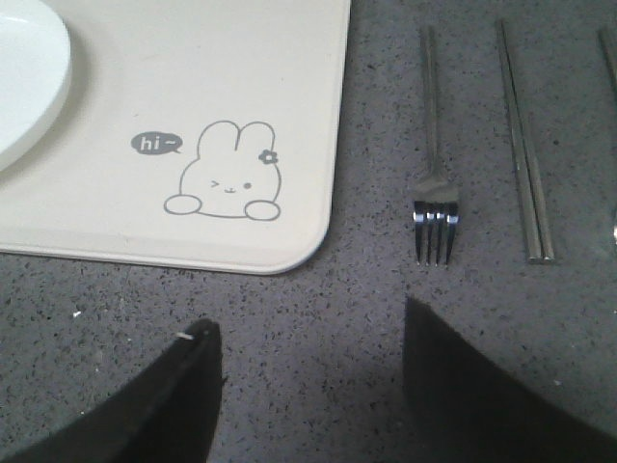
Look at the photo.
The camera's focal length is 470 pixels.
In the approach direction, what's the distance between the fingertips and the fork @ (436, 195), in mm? In the pointing direction, the distance still to close between the jaws and the fork @ (436, 195) is 164 mm.
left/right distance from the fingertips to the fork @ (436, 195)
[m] The sideways correction needed to align the end effector with the fork @ (436, 195) is 0.071 m to the right.
